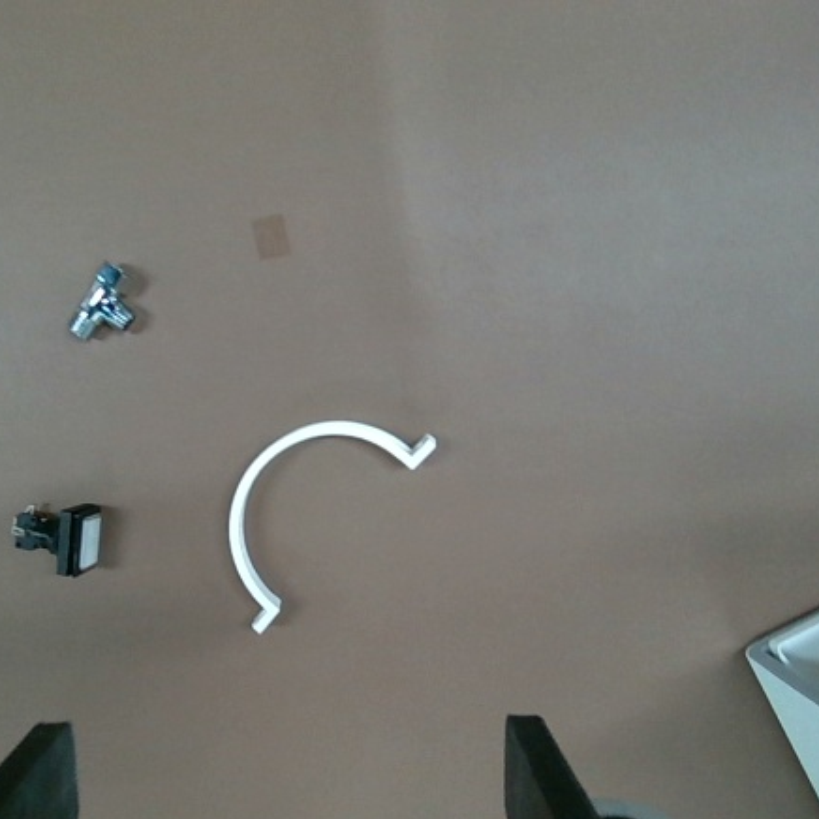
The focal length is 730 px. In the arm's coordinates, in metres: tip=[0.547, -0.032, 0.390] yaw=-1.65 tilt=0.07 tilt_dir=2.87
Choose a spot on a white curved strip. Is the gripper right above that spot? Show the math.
White curved strip: pixel (340, 427)
Spot straight below the gripper: (333, 459)
Error right in the picture ≈ 0.006 m
Error up in the picture ≈ 0.026 m
Picture right, in the arm's axes = (cos(yaw), sin(yaw)) = (cos(-1.65), sin(-1.65)) = (-0.079, -0.997)
Picture up, in the arm's axes = (-sin(yaw), cos(yaw)) = (0.997, -0.079)
Move = error right * picture right + error up * picture up = 0.006 * (-0.079, -0.997) + 0.026 * (0.997, -0.079) = (0.025, -0.008) m
New position = tip + move = (0.547, -0.032) + (0.025, -0.008) = (0.572, -0.040) m
Length of the move = sqrt(0.025^2 + (-0.008)^2) = 0.026 m
Lined up (within 0.02 m)? 0.026 >= 0.02, so no
